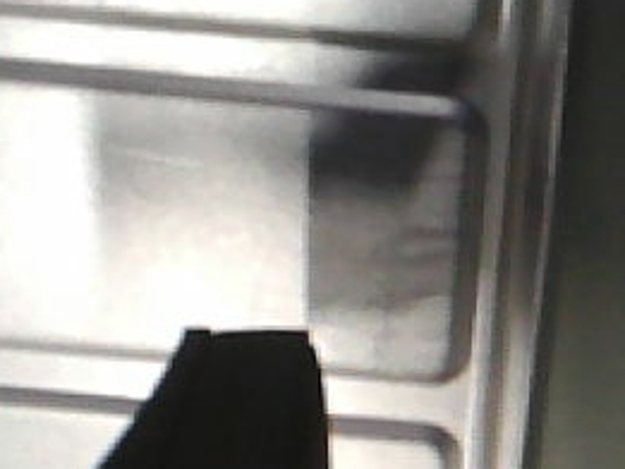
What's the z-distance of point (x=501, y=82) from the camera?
137 mm
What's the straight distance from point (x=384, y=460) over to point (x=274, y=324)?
24 mm
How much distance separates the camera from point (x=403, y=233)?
147 mm
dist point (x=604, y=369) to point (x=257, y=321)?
45 mm
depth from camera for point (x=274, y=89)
145 mm
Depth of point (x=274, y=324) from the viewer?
155 mm
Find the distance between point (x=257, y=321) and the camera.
155 mm
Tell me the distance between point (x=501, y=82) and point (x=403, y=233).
23 mm
